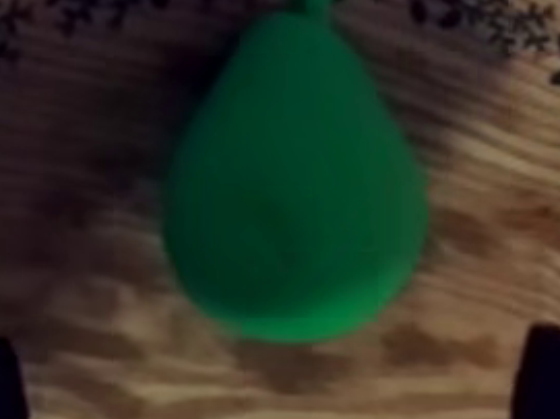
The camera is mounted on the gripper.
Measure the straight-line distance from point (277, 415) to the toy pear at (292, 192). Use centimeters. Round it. 10 cm.
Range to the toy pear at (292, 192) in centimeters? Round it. 17 cm.
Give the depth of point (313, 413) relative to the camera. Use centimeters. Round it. 25 cm.
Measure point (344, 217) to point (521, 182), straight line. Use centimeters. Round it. 9 cm.
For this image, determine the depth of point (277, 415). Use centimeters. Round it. 25 cm.
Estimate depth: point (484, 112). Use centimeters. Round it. 23 cm.
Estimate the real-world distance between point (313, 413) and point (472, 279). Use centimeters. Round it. 7 cm.
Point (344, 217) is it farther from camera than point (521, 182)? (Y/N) N.
